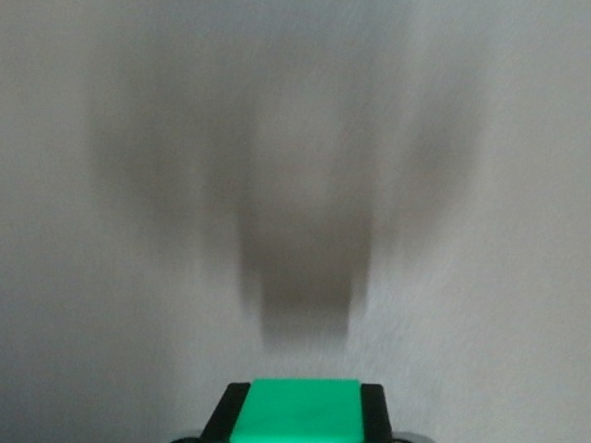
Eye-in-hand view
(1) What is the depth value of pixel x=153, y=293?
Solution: Roughly 0.210m.
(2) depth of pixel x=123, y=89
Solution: 0.193m from the camera.
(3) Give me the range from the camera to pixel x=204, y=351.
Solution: It's roughly 0.213m from the lens.
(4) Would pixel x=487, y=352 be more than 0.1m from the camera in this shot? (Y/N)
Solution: Y.
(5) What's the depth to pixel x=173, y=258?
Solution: 0.205m.
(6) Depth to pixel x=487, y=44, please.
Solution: 0.174m or so.
